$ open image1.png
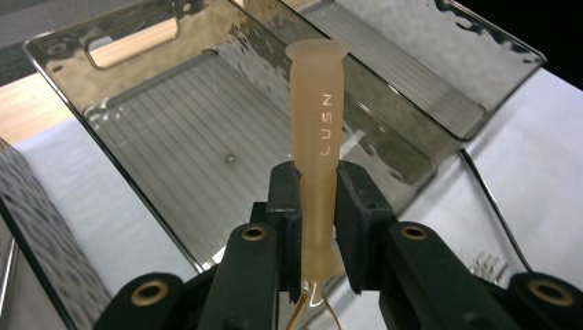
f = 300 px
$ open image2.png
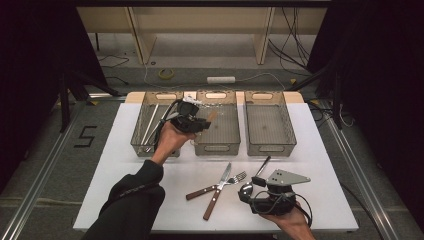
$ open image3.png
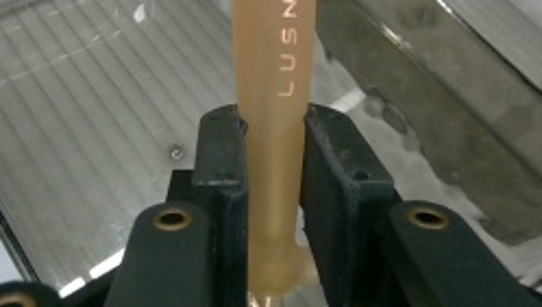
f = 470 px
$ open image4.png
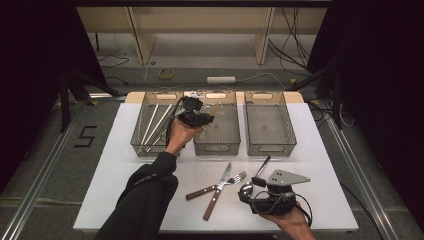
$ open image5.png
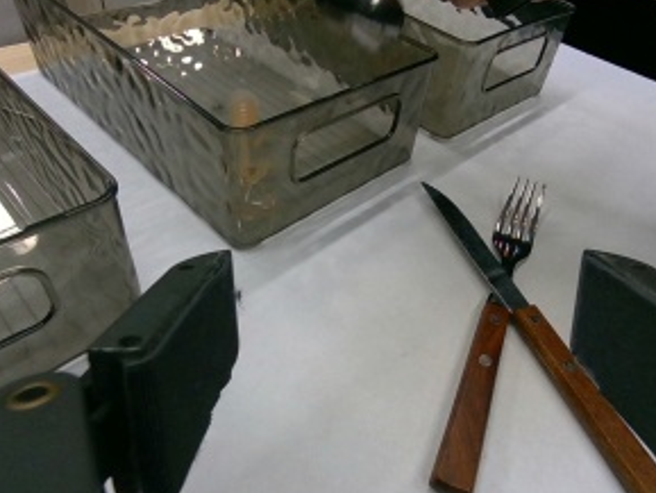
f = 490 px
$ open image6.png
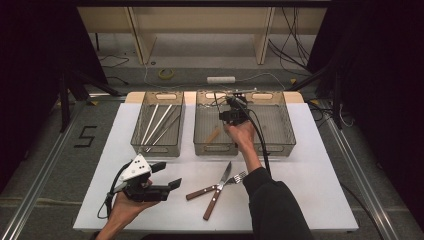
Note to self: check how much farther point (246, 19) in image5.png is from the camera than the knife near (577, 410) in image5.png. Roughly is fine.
0.21 m

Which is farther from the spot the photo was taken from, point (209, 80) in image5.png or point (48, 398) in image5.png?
point (209, 80) in image5.png

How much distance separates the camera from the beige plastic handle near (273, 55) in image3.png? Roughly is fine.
0.08 m

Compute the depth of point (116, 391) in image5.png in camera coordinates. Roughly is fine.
0.07 m

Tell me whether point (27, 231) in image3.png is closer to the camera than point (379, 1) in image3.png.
yes

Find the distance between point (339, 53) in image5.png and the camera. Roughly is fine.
0.36 m

